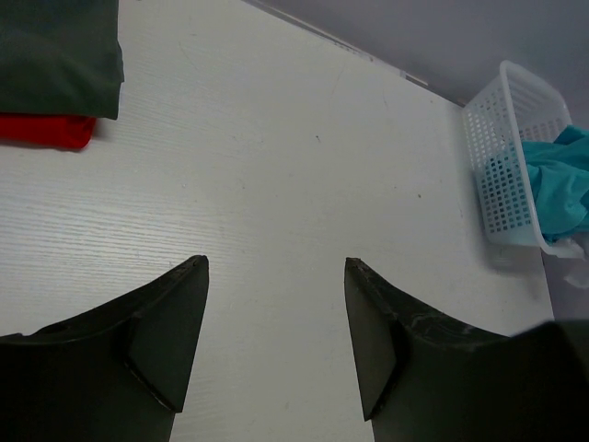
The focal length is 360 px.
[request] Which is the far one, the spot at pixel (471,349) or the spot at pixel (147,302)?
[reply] Probably the spot at pixel (147,302).
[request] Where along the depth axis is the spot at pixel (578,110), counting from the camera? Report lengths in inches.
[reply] Maybe 30.8 inches.
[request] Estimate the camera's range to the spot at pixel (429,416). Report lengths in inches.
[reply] Close to 2.5 inches.
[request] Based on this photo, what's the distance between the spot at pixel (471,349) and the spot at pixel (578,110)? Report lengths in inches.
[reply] I'd say 39.2 inches.
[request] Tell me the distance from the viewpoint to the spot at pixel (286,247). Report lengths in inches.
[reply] 16.7 inches.
